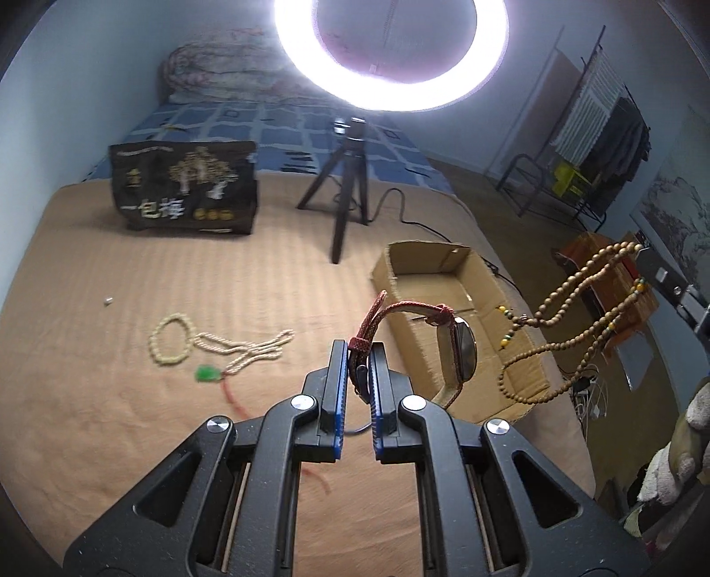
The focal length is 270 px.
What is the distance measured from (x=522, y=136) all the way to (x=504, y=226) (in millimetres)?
990

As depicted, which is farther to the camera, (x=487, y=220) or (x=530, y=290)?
(x=487, y=220)

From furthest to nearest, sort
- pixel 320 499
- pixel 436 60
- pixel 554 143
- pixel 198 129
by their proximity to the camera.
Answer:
pixel 554 143, pixel 198 129, pixel 436 60, pixel 320 499

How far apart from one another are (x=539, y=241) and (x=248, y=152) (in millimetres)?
1800

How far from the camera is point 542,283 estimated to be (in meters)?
1.178

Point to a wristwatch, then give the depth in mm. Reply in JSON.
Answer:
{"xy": [457, 350], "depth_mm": 115}

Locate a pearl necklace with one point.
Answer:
[239, 350]

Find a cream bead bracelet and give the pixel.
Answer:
[171, 339]

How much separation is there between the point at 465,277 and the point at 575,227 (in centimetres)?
267.8

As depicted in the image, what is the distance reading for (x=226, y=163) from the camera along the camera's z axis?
0.981ft

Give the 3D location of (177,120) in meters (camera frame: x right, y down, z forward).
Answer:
(-0.576, -0.516, 0.631)

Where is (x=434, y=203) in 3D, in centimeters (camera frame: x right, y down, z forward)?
(18.5, -17.8, 60.9)

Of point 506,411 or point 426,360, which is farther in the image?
point 506,411

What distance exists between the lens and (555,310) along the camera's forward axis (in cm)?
107.1

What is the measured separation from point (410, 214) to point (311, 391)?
50.5 centimetres

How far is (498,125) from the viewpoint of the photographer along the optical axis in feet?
5.278

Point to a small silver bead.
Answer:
(107, 301)

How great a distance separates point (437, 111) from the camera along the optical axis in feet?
4.913

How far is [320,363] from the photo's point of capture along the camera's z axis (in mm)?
292

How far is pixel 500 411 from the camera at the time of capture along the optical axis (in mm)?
295

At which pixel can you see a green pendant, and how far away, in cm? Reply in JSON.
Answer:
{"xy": [208, 374], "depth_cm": 24.4}

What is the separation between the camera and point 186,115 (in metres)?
0.658

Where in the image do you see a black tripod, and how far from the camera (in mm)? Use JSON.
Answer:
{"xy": [346, 195], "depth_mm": 363}
